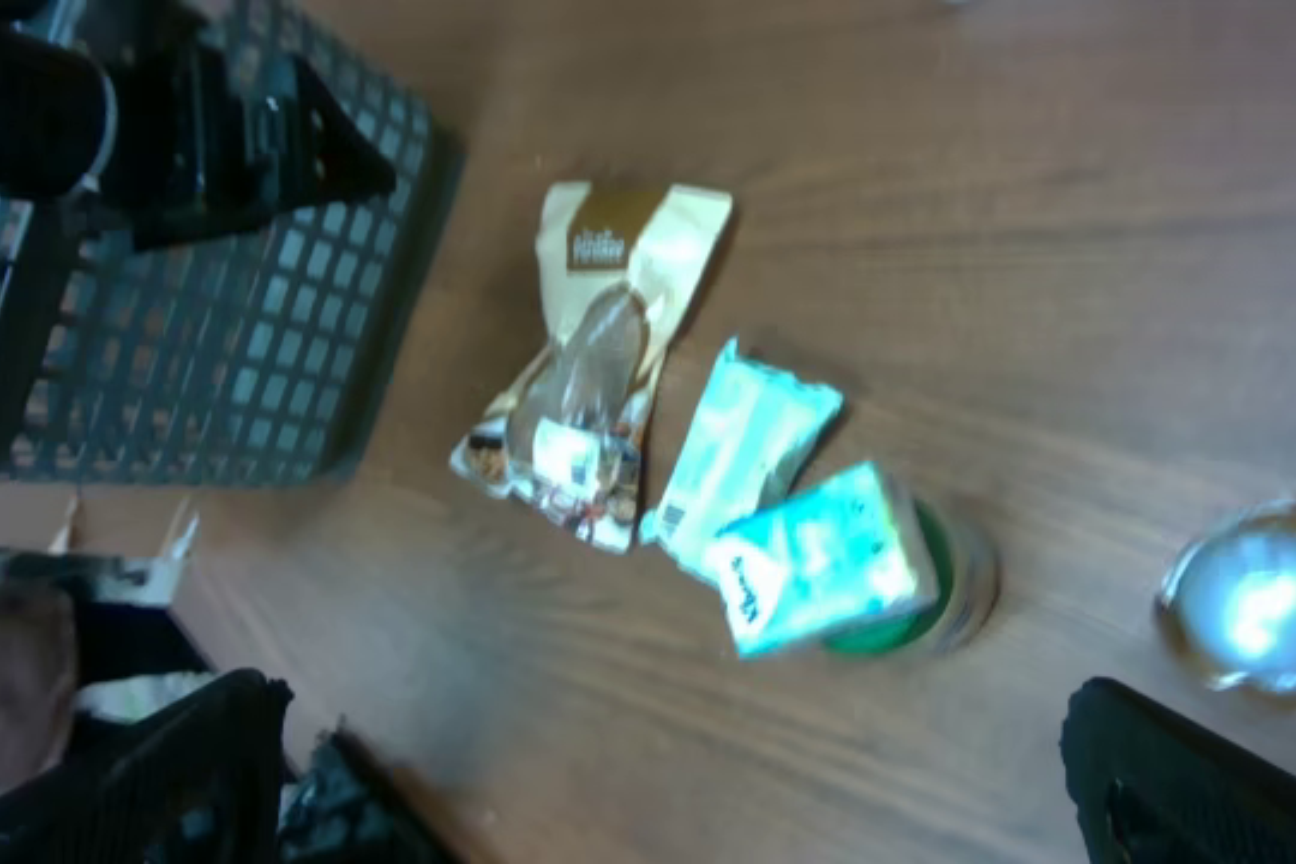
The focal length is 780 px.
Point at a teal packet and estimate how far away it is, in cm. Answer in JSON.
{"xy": [822, 567], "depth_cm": 27.4}
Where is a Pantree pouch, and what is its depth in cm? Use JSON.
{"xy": [766, 411], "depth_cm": 40.0}
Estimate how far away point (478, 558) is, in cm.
56.6
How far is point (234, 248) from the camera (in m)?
0.54
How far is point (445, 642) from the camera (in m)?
0.57
